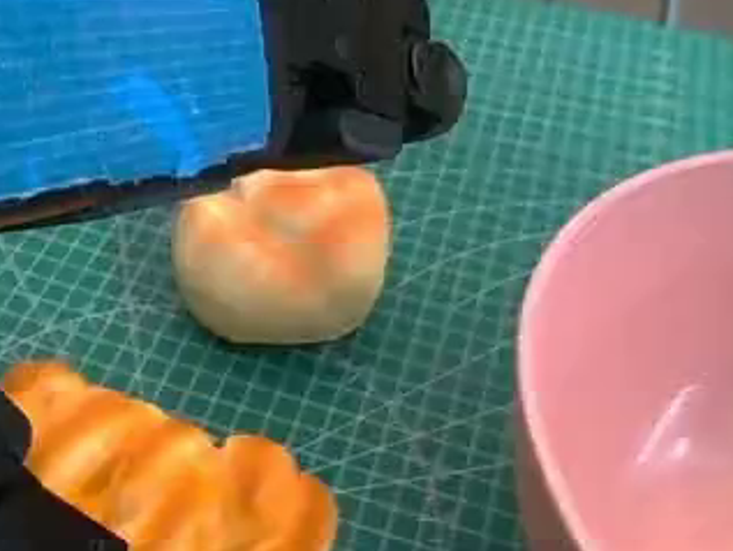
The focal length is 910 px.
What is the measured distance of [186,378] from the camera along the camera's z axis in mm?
307

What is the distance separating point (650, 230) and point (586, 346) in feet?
0.123

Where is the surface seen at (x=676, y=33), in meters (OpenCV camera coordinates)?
(0.156, -0.122, 0.481)

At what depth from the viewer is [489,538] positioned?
28.0cm

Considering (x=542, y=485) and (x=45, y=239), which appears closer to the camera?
(x=542, y=485)

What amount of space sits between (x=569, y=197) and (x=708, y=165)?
0.131 m

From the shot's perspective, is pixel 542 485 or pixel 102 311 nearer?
pixel 542 485

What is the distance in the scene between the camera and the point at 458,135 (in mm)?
413

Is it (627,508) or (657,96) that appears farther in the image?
(657,96)

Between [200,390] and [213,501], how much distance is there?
0.075 m

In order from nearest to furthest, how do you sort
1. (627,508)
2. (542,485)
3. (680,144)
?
(542,485) < (627,508) < (680,144)

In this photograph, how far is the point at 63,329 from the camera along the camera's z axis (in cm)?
31.4

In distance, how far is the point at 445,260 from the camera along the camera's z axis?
35.9 centimetres

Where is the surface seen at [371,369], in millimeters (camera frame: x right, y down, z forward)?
(1, 33, 319)

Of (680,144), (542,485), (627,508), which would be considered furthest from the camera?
(680,144)

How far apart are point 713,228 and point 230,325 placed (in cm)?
15.3

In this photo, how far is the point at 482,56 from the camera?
45.5cm

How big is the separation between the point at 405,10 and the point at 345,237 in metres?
0.177

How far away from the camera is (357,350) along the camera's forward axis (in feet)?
1.062

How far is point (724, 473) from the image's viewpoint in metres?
0.292

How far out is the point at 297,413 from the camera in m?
0.303

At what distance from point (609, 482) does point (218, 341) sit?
0.138 m

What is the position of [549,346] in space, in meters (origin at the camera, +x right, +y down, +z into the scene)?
(0.044, 0.017, 0.225)
